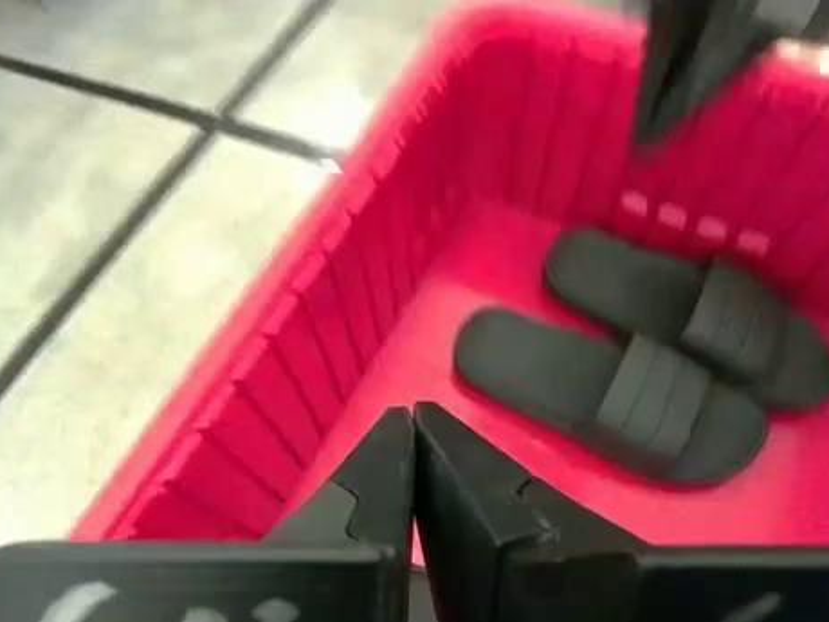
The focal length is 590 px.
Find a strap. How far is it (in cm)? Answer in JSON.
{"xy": [732, 332], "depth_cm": 44.1}
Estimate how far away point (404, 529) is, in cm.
6.3
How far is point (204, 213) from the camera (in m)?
1.861
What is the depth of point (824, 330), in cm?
47.9
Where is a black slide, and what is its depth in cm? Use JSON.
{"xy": [637, 402], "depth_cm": 42.6}
